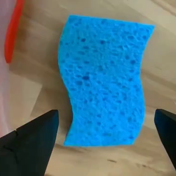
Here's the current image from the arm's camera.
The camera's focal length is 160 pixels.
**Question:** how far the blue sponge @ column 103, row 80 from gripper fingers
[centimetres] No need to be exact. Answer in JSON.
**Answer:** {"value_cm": 3}

